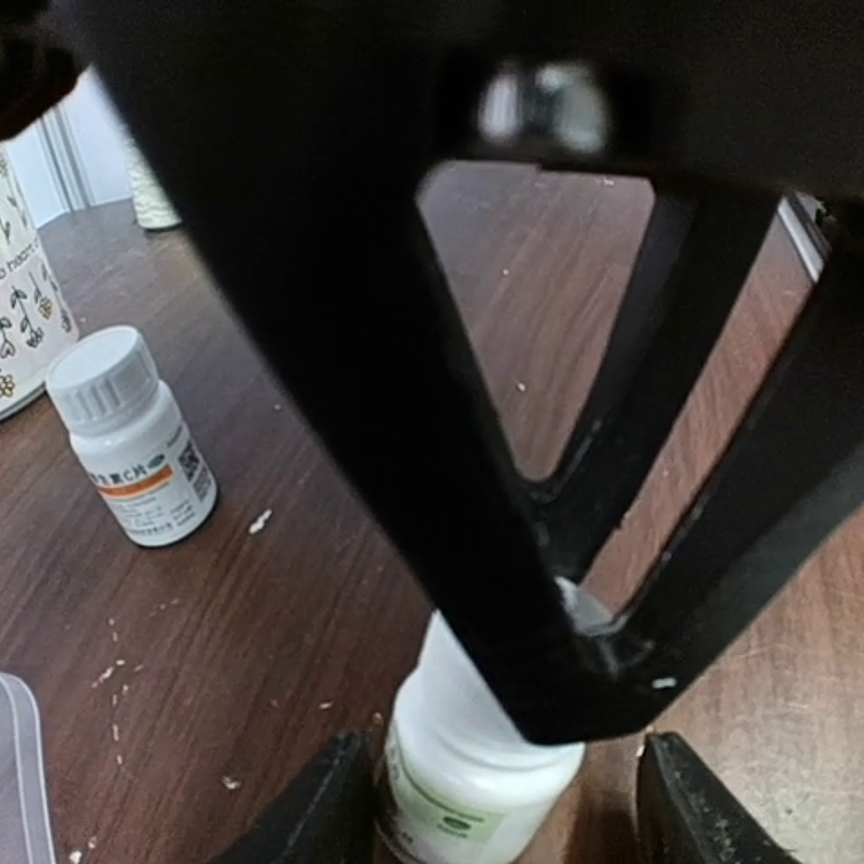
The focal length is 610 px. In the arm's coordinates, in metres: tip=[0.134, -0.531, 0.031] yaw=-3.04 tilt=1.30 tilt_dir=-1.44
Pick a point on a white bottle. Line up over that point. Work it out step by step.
White bottle: at (470, 791)
Going straight down, the gripper lands at: (507, 764)
Offset right in the picture ≈ -0.004 m
Offset up in the picture ≈ -0.012 m
Picture right, in the arm's axes = (cos(yaw), sin(yaw)) = (cos(-3.04), sin(-3.04)) = (-0.995, -0.101)
Picture up, in the arm's axes = (-sin(yaw), cos(yaw)) = (0.101, -0.995)
Move = offset right · picture right + offset up · picture up = -0.004 · (-0.995, -0.101) + (-0.012) · (0.101, -0.995) = (0.003, 0.012) m
Goal = tip + move = (0.134, -0.531) + (0.003, 0.012) = (0.137, -0.519) m
Length of the move = √(0.003² + 0.012²) = 0.012 m
Lined up already (within 0.02 m)? 0.012 < 0.02, so yes
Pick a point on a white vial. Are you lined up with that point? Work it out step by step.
White vial: at (134, 445)
Going straight down, the gripper lands at: (507, 764)
Offset right in the picture ≈ -0.096 m
Offset up in the picture ≈ 0.067 m
Picture right, in the arm's axes = (cos(yaw), sin(yaw)) = (cos(-3.04), sin(-3.04)) = (-0.995, -0.101)
Picture up, in the arm's axes = (-sin(yaw), cos(yaw)) = (0.101, -0.995)
Move = offset right · picture right + offset up · picture up = -0.096 · (-0.995, -0.101) + 0.067 · (0.101, -0.995) = (0.102, -0.057) m
Goal = tip + move = (0.134, -0.531) + (0.102, -0.057) = (0.236, -0.588) m
Length of the move = √(0.102² + (-0.057)²) = 0.117 m
Lined up (within 0.02 m)? 0.117 ≥ 0.02, so no
